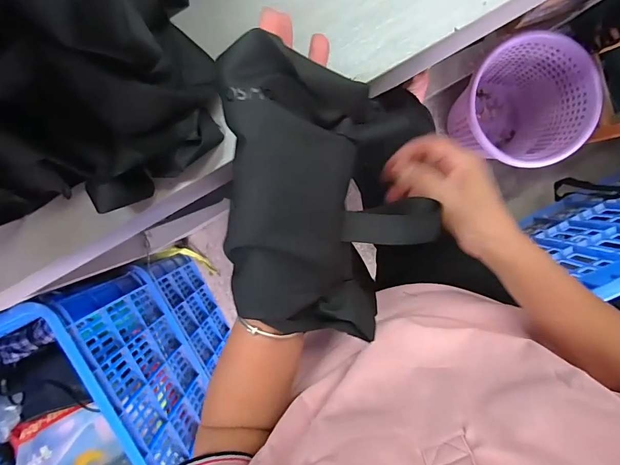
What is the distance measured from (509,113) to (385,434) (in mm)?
1043

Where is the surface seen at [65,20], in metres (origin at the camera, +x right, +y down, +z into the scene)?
(-0.144, -0.125, 0.225)

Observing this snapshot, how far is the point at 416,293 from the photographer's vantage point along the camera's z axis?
442mm

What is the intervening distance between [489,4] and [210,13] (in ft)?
0.897

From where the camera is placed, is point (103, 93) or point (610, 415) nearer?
point (610, 415)

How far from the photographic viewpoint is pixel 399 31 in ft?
1.232

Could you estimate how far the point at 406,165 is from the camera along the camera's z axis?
38.8 cm

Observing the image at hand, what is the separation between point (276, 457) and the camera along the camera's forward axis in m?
0.278

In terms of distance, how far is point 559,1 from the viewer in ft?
2.355

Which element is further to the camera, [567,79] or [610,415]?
[567,79]

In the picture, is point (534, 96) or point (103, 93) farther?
point (534, 96)

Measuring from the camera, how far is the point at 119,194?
34.7cm

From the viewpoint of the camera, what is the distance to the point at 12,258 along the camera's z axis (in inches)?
15.69

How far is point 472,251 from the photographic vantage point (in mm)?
372

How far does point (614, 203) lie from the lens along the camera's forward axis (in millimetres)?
829

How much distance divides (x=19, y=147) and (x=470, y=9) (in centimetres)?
42.7

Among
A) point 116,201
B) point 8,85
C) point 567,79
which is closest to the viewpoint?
point 8,85

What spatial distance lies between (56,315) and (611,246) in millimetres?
928

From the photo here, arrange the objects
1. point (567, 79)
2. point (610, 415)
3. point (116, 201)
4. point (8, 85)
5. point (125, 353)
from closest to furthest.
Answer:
point (610, 415), point (8, 85), point (116, 201), point (125, 353), point (567, 79)

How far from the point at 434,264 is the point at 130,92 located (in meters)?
0.406

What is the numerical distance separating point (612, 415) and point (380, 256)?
14.09 inches

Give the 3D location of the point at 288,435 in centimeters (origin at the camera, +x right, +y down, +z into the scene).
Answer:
(-1.6, 15.6, 29.5)

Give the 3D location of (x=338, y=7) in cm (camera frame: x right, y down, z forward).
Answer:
(2.8, -22.0, 37.5)
